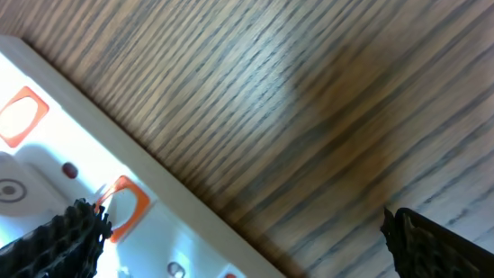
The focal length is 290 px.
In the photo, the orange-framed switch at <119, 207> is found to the left of the gripper.
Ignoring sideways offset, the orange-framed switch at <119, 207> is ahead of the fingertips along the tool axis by 1.2 centimetres.
